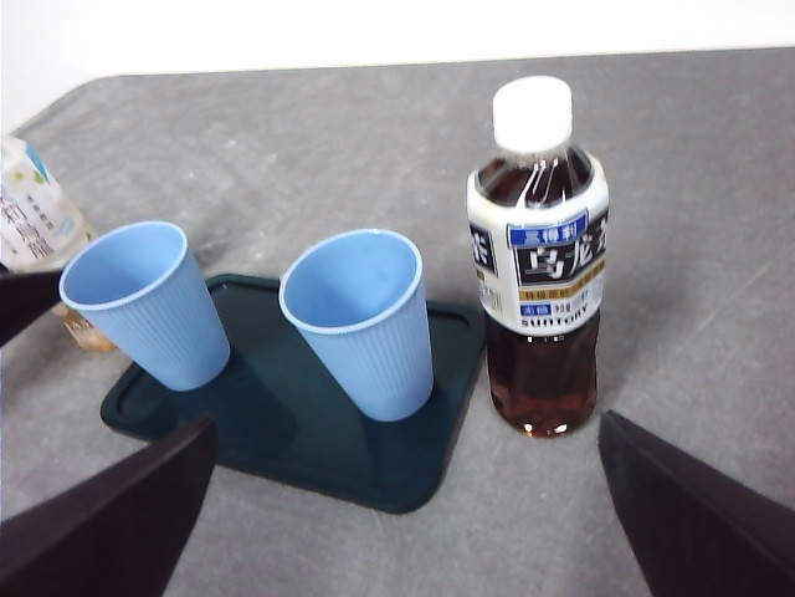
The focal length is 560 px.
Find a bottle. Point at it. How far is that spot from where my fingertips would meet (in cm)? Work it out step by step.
Where the fingertips would meet: at (411, 431), depth ≈ 12.3 cm
Bottle: at (537, 202), depth ≈ 22.3 cm
Forward = object depth − fingertip depth = 22.3 − 12.3 = 10.0 cm
Right of the fingertips ≈ 5.1 cm
Down from the fingertips ≈ -6.7 cm
Straight-line distance = √(forward² + right² + down²) = √(10.0² + 5.1² + (-6.7)²) = 13.1 cm
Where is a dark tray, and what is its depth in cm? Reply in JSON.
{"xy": [291, 428], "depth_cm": 37.6}
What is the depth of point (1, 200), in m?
0.368
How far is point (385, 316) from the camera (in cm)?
28.7
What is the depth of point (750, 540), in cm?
7.5
